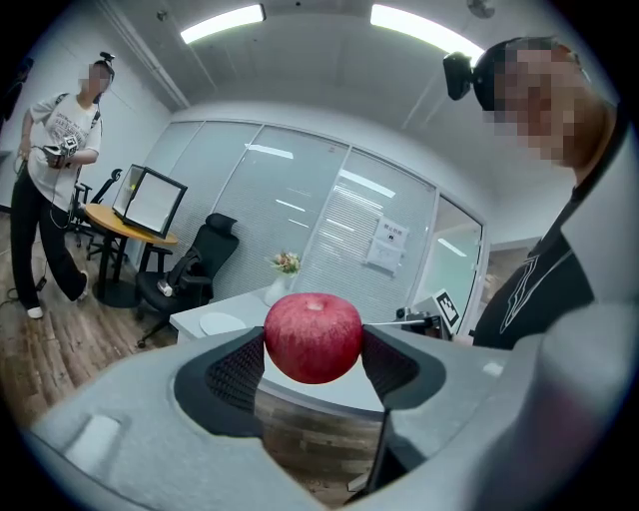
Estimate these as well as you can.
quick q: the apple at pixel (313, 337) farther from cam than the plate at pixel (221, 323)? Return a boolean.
False
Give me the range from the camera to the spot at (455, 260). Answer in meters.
It's 1.435 meters away.
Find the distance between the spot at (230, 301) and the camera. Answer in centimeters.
Roughly 62.1 centimeters.
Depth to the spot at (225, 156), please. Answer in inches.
Maybe 58.0 inches.
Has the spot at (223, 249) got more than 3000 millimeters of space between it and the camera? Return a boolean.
False
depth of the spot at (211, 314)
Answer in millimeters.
It's roughly 434 millimeters from the lens.
